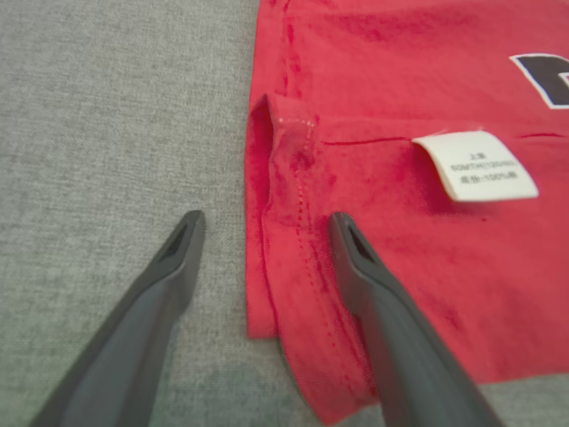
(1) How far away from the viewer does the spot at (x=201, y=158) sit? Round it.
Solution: 10 cm.
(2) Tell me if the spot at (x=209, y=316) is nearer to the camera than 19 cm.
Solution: Yep.
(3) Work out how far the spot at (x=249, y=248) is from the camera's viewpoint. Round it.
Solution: 9 cm.
